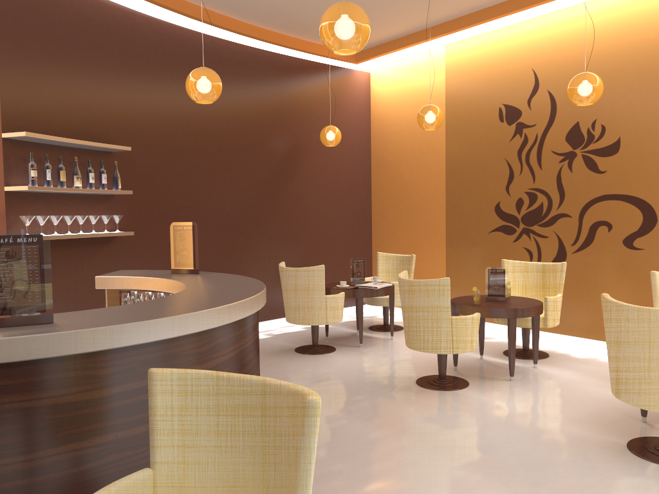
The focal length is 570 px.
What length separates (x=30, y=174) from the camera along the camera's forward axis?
4879mm

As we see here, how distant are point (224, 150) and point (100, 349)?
5.18 meters

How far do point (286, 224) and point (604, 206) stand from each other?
4.07m

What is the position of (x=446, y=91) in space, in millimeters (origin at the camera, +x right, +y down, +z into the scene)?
(1626, -2161, 7902)

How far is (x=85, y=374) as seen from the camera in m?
2.41

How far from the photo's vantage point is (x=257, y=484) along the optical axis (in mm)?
1988

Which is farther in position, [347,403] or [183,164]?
[183,164]

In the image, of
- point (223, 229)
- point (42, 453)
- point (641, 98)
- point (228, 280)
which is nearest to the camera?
point (42, 453)

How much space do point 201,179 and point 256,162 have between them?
94cm

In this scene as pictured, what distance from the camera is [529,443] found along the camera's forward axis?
3838 millimetres

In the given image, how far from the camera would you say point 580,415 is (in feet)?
14.3

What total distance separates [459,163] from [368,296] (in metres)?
2.46

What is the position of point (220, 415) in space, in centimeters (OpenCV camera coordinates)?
(-39, 61, 205)

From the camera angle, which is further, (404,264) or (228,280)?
(404,264)

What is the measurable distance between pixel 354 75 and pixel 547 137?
334 cm

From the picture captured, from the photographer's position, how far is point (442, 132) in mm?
7994

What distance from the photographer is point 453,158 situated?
7.87 metres

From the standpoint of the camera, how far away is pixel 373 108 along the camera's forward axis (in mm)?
9054

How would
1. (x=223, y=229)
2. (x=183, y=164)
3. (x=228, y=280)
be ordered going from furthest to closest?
1. (x=223, y=229)
2. (x=183, y=164)
3. (x=228, y=280)

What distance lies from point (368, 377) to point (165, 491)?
359 cm

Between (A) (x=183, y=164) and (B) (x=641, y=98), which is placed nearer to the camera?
(B) (x=641, y=98)

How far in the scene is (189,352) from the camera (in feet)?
9.11

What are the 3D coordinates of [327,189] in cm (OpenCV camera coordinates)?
(-3, -87, 859)
